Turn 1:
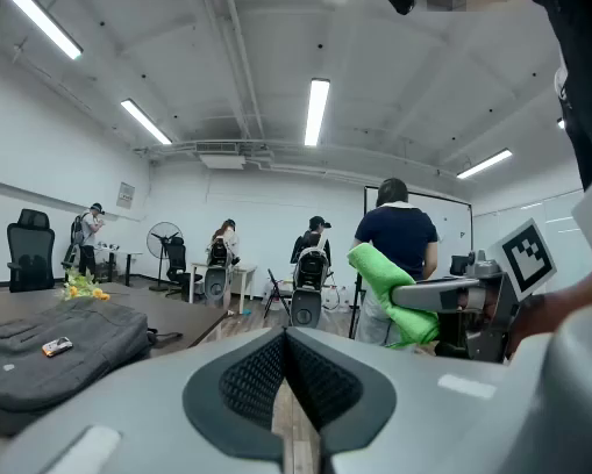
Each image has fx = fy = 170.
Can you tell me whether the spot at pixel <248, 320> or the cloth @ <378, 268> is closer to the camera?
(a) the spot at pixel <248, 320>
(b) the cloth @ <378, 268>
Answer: (b) the cloth @ <378, 268>
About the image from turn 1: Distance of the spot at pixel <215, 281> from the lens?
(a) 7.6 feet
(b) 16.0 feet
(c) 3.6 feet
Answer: (a) 7.6 feet
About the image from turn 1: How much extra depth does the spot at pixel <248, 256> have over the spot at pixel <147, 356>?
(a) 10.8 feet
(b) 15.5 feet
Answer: (a) 10.8 feet
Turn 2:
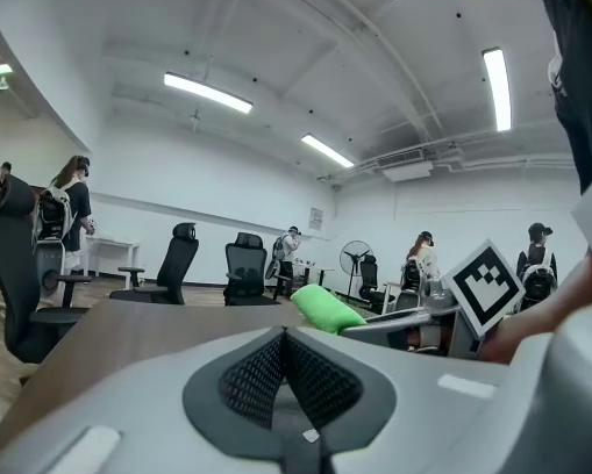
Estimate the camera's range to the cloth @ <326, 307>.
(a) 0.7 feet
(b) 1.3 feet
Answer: (a) 0.7 feet
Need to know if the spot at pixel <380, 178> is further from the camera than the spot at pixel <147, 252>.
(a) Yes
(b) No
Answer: (a) Yes
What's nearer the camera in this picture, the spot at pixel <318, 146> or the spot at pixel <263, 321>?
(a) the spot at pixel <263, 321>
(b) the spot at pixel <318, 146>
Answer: (a) the spot at pixel <263, 321>
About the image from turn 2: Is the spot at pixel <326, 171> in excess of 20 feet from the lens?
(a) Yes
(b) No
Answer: (b) No
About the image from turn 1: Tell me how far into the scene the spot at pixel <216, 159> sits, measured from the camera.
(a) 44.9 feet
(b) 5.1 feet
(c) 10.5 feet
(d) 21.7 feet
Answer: (c) 10.5 feet
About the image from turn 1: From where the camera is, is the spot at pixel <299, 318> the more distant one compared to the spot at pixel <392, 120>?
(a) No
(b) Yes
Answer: (a) No
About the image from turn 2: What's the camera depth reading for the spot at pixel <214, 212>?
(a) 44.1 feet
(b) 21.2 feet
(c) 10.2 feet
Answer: (c) 10.2 feet
